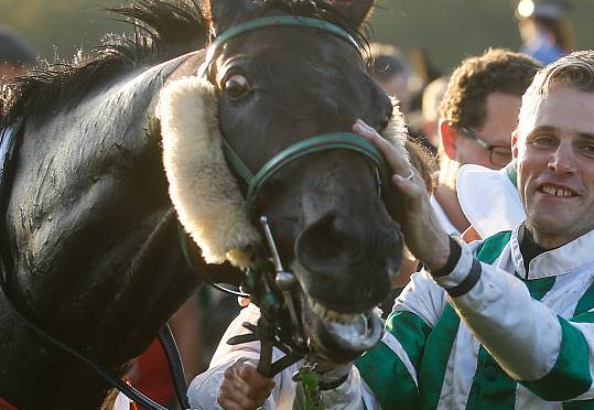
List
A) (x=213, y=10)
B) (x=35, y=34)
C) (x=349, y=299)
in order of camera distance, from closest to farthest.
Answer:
(x=349, y=299)
(x=213, y=10)
(x=35, y=34)

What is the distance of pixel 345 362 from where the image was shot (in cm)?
462

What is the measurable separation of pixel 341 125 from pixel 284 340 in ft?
1.53

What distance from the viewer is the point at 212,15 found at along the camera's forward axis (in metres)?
5.21

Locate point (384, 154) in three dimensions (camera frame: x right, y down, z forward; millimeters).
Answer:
(166, -96, 4690)

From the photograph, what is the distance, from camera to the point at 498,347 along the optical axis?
4987mm

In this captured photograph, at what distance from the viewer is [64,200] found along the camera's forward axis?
5637 millimetres

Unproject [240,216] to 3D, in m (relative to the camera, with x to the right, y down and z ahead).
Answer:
(-0.11, 0.02, 4.73)

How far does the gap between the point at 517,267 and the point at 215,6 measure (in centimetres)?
112

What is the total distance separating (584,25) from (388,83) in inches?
2520

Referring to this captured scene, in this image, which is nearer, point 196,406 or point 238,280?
point 238,280

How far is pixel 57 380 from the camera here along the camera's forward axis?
18.8 ft

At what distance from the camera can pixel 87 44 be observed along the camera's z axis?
6.34 m

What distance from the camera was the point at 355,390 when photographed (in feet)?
17.3

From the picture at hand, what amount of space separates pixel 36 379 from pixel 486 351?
1.05 meters

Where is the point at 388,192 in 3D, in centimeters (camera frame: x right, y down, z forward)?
(18, -2, 477)

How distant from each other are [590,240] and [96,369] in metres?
1.18

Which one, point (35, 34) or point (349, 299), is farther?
point (35, 34)

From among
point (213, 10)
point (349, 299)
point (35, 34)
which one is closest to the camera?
point (349, 299)

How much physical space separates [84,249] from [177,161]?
819 millimetres

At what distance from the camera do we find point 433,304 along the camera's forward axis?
6046 mm

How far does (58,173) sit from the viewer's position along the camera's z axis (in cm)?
569

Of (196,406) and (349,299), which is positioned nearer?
(349,299)
